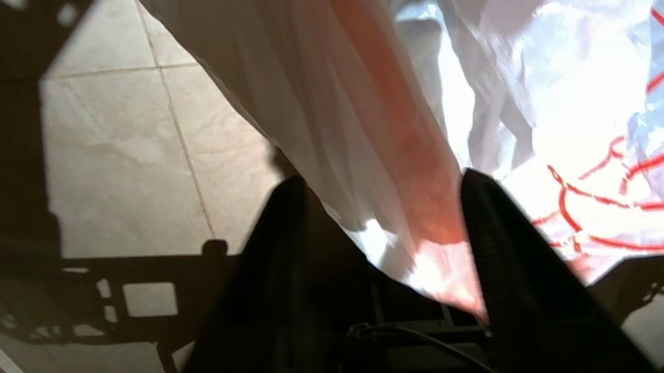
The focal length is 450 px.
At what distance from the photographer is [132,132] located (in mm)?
475

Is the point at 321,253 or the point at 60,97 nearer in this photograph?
the point at 60,97

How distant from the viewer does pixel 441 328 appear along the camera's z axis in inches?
17.47

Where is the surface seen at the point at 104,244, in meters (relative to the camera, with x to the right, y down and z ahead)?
(-0.283, 0.073, 0.561)

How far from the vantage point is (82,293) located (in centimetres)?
61.0

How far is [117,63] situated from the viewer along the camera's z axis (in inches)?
16.99

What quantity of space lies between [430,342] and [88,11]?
42.1cm

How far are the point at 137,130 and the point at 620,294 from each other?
737 mm

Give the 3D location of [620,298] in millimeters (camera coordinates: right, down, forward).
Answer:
(468, 182, 709)

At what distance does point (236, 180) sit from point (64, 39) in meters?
0.210

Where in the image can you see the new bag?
(591,92)

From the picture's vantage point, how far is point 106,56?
42.7 cm

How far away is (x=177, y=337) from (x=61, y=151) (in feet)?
1.115

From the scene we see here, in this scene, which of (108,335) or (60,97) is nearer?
(60,97)

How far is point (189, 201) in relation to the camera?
533 mm

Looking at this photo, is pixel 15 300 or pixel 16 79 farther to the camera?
pixel 15 300

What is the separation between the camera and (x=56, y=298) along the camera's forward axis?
2.015 ft

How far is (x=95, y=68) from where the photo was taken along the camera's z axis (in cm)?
43.3
